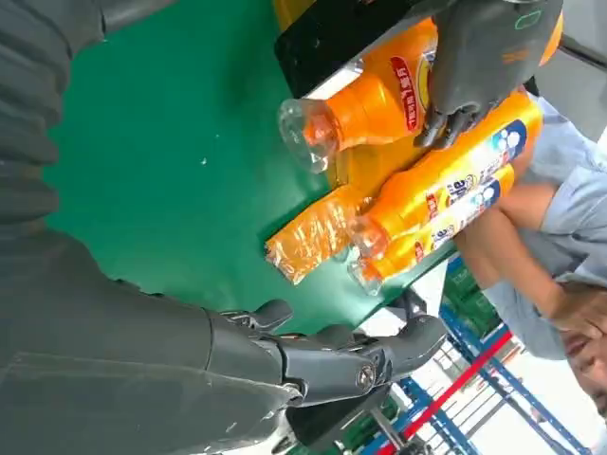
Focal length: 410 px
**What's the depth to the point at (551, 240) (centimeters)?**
62.1 cm

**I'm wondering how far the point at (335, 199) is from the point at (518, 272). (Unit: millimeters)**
366 mm

